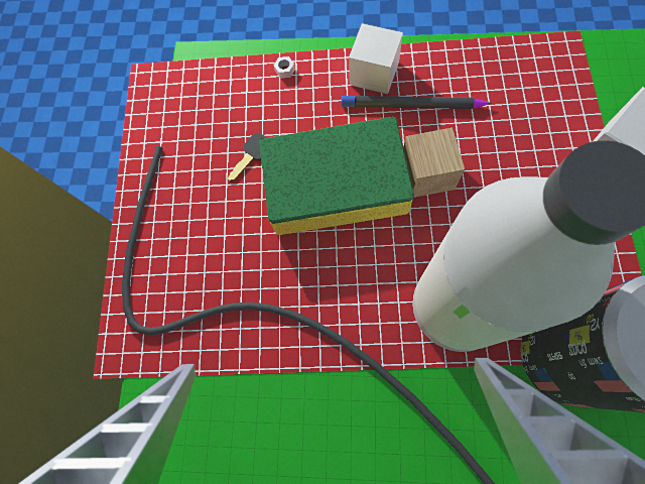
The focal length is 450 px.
> What's the distance to the pen @ column 412, row 102 from the camera position? Use a full sentence.
Judging by eye, the pen @ column 412, row 102 is 385 mm from the camera.
> Distance of the can @ column 594, row 354 from the lens? Use a full sentence.
The depth of the can @ column 594, row 354 is 223 mm.
> Between pixel column 416, row 38 and the sponge @ column 336, row 175, which is further from where the shot was taken? Use a full sentence.
Between the sponge @ column 336, row 175 and pixel column 416, row 38, the greater distance from the camera belongs to pixel column 416, row 38.
> Distance of the cube @ column 433, row 161 from the lens? Use a full sentence.
The z-distance from the camera to the cube @ column 433, row 161 is 337 mm.
> For the log: distance between the pen @ column 412, row 102 and the bottle @ column 532, row 249? Use a full sentence.
The estimated distance from the bottle @ column 532, row 249 to the pen @ column 412, row 102 is 254 mm.
